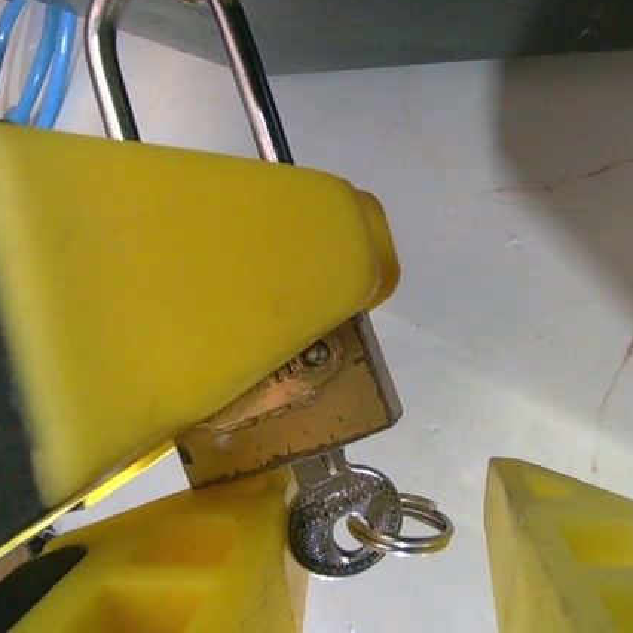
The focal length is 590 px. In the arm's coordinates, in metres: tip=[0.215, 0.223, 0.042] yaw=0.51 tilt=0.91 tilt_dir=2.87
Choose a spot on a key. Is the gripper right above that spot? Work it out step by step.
Key: pixel (336, 516)
Where the gripper would land: (403, 485)
Offset right in the image ≈ 0.004 m
Offset up in the image ≈ 0.000 m
Image right, in the arm's axes = (cos(yaw), sin(yaw)) = (cos(0.51), sin(0.51)) = (0.873, 0.488)
Image up, in the arm's axes = (-sin(yaw), cos(yaw)) = (-0.488, 0.873)
Move = offset right × image right + offset up × image up = 0.004 × (0.873, 0.488) + 0.000 × (-0.488, 0.873) = (0.003, 0.002) m
Goal = tip + move = (0.215, 0.223) + (0.003, 0.002) = (0.218, 0.225) m
Length of the move = √(0.003² + 0.002²) = 0.004 m
Lined up (within 0.02 m)? 0.004 < 0.02, so yes
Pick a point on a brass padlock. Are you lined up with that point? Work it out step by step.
Brass padlock: pixel (296, 418)
Where the gripper would land: (403, 485)
Offset right in the image ≈ 0.006 m, after correcting for the viewing angle (in raw pixels, the point is left of the landing spot)
Offset up in the image ≈ 0.014 m
Image right, in the arm's axes = (cos(yaw), sin(yaw)) = (cos(0.51), sin(0.51)) = (0.873, 0.488)
Image up, in the arm's axes = (-sin(yaw), cos(yaw)) = (-0.488, 0.873)
Move = offset right × image right + offset up × image up = 0.006 × (0.873, 0.488) + 0.014 × (-0.488, 0.873) = (-0.002, 0.015) m
Goal = tip + move = (0.215, 0.223) + (-0.002, 0.015) = (0.213, 0.238) m
Length of the move = √((-0.002)² + 0.015²) = 0.015 m
Lined up (within 0.02 m)? 0.015 < 0.02, so yes
